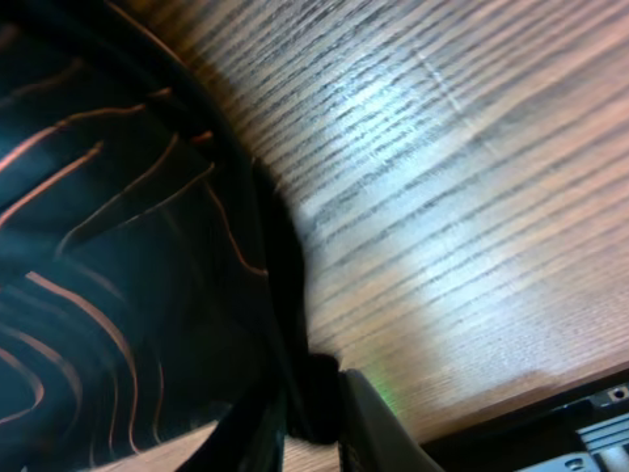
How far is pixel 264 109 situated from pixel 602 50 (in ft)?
0.24

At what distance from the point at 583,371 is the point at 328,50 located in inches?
8.65

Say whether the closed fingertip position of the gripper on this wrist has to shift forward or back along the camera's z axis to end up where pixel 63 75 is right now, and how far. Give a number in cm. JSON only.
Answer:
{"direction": "back", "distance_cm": 1.8}

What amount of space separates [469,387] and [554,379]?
0.05 metres

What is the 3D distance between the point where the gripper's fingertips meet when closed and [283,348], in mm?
56

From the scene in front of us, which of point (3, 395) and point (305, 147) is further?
point (3, 395)

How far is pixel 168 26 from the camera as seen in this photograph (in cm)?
7.6

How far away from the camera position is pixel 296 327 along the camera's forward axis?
148mm

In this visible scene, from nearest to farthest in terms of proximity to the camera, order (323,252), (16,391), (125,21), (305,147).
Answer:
(125,21) → (305,147) → (323,252) → (16,391)

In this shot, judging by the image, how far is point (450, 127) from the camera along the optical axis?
100 millimetres

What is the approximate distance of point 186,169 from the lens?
96 mm

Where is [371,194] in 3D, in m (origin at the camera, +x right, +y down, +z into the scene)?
(0.015, -0.011, 0.112)

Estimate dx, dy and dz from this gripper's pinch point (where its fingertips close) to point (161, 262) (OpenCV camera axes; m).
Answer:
(-0.040, -0.027, 0.020)

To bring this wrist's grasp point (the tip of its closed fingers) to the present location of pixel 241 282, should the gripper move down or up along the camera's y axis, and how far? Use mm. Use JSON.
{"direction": "up", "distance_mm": 21}

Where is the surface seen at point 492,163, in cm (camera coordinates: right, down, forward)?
(4.6, -1.9, 11.0)

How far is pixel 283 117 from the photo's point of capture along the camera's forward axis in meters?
0.09

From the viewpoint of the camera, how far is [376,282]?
13.8 centimetres

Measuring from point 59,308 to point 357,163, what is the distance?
9.5cm

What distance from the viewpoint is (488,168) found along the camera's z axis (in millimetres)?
111

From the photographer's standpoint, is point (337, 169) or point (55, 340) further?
point (55, 340)

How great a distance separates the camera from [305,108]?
9.1cm

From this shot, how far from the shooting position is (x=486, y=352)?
18.6cm

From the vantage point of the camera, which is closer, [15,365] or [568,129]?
[568,129]

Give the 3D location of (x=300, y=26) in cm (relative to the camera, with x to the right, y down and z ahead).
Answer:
(-0.3, -3.9, 7.9)

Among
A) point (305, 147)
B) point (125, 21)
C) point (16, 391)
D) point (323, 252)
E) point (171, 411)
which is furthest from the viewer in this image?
point (171, 411)

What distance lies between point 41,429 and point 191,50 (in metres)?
0.17

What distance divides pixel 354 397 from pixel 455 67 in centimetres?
7.0
